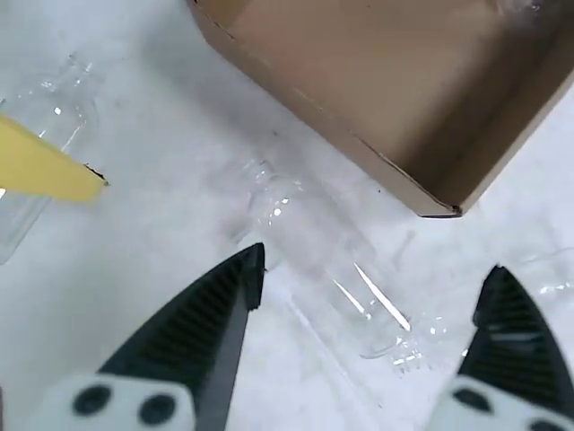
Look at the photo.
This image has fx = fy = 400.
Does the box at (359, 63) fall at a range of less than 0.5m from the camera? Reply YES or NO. YES
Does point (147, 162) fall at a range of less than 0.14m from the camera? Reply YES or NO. NO
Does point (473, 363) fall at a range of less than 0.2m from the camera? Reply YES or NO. YES
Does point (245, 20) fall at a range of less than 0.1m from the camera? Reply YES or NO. NO
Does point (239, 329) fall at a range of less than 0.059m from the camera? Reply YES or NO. NO
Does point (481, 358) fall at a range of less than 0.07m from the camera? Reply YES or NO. NO
